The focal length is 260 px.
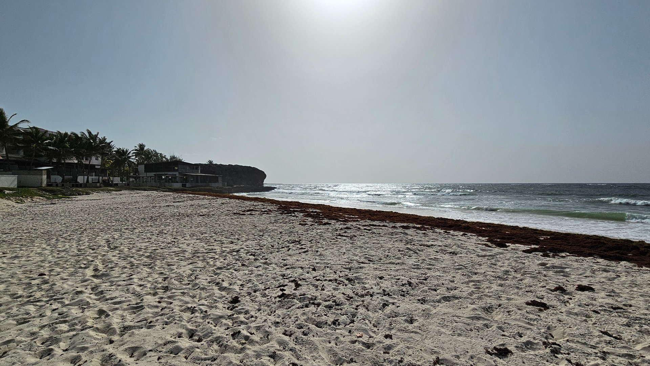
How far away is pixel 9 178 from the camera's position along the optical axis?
1073 inches

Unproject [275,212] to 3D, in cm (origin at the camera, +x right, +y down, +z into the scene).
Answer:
(-312, 187, 1664)

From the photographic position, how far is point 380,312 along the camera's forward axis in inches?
163

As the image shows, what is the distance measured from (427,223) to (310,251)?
820 centimetres

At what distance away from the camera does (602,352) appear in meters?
3.25

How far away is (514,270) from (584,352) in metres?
3.42

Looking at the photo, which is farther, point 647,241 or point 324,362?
point 647,241

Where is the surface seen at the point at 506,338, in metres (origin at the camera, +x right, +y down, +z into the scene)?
(2.42, 2.07, 3.52)

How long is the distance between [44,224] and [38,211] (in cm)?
640

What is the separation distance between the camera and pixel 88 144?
45.8 m

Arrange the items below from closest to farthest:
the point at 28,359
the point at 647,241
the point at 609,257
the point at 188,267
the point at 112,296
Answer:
the point at 28,359 → the point at 112,296 → the point at 188,267 → the point at 609,257 → the point at 647,241

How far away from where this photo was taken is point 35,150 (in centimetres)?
3838

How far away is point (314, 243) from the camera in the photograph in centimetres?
875

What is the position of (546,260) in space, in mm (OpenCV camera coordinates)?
(6098, 2126, 7258)

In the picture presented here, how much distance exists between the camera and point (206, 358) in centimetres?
297

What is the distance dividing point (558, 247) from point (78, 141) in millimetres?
61030

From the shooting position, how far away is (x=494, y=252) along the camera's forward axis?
26.0ft

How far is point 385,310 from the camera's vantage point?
4.23 metres

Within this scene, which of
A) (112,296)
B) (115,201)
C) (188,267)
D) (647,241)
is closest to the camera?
(112,296)

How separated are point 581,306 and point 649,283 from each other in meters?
2.96

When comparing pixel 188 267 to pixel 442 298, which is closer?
pixel 442 298

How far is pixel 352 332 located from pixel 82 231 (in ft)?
36.6
